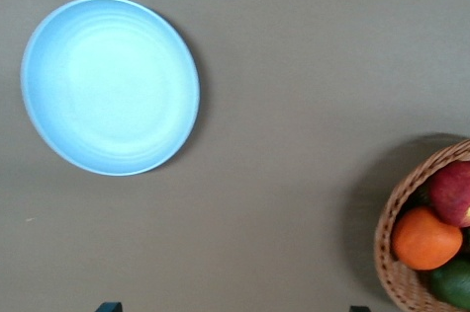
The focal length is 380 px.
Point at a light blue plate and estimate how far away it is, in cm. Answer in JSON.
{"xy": [111, 90], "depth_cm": 45.3}
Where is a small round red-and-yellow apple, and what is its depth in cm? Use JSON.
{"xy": [467, 195], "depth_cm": 39.8}
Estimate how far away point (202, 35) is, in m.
0.442
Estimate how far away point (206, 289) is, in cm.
53.2
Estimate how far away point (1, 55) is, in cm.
44.7
